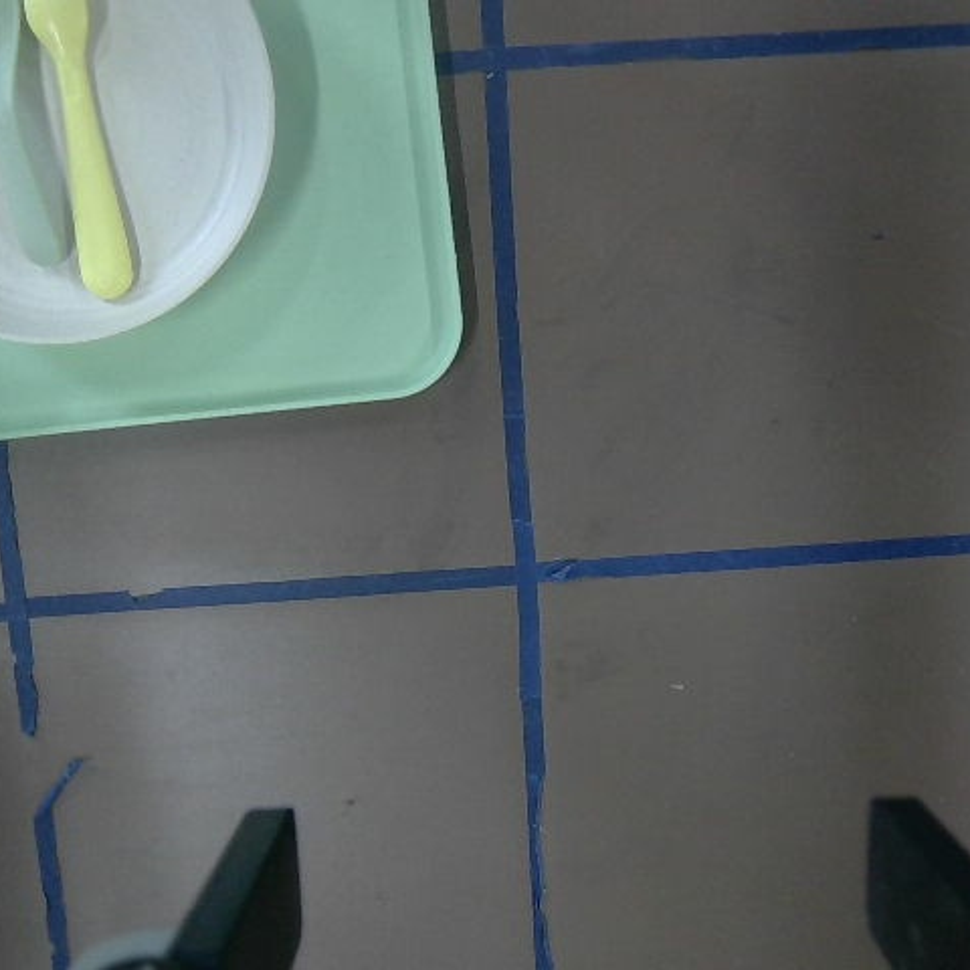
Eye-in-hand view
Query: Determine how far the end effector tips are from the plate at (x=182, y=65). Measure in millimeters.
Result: 379
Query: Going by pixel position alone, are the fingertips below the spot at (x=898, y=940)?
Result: no
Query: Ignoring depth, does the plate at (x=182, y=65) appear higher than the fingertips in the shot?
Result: yes
